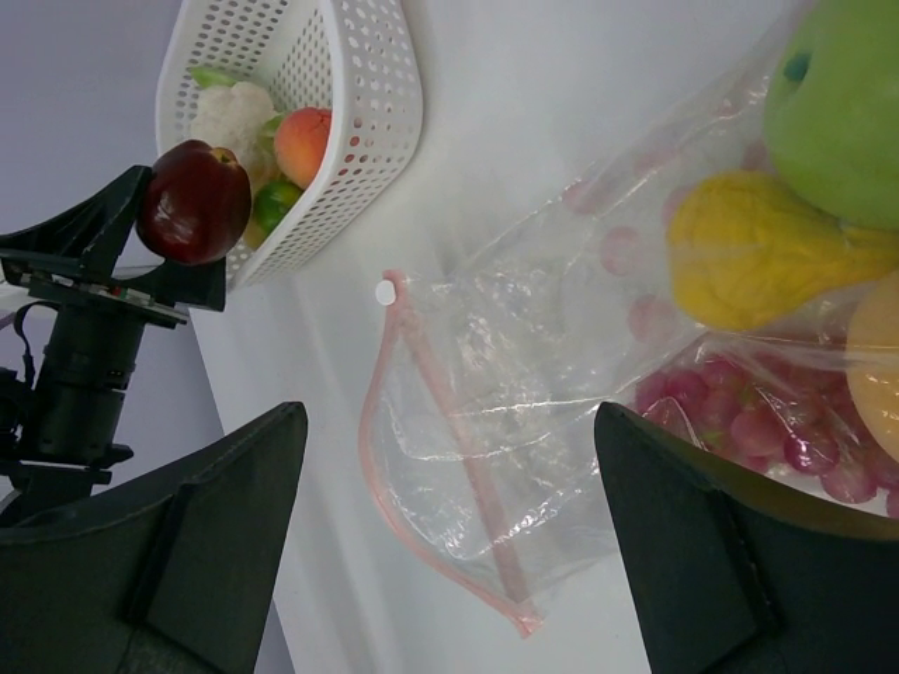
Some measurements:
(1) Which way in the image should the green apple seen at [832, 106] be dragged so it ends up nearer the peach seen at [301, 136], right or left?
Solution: Left.
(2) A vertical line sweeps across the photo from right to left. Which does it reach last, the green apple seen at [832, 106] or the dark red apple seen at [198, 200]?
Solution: The dark red apple.
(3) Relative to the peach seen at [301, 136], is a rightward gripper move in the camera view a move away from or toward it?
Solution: Away from.
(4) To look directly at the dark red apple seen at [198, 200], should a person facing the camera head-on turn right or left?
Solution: Right.
